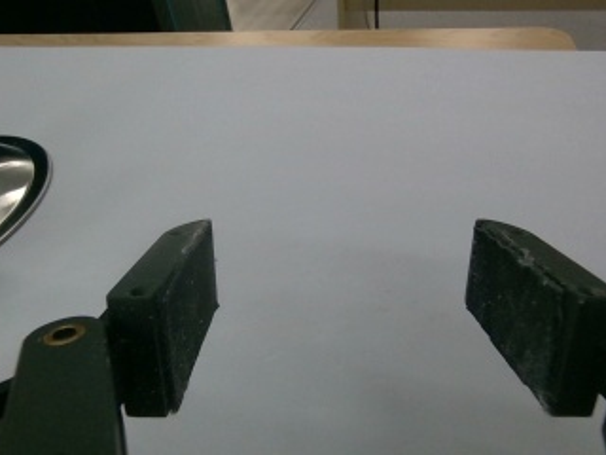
which of pixel (131, 175) and pixel (127, 124) does the camera see from farther away Answer: pixel (127, 124)
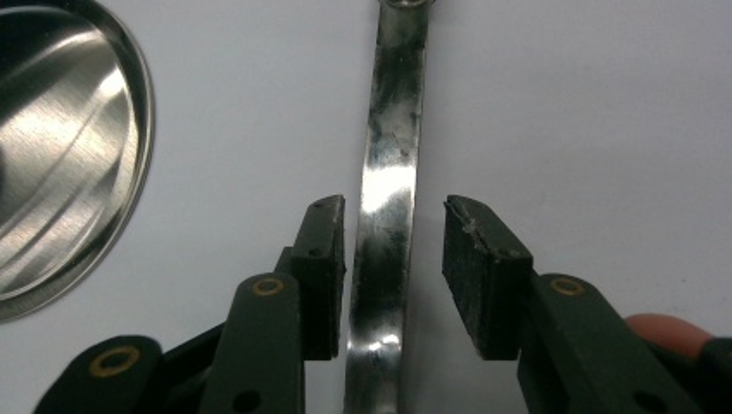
which of pixel (373, 138) and pixel (68, 230) does the camera see from farther away Answer: pixel (68, 230)
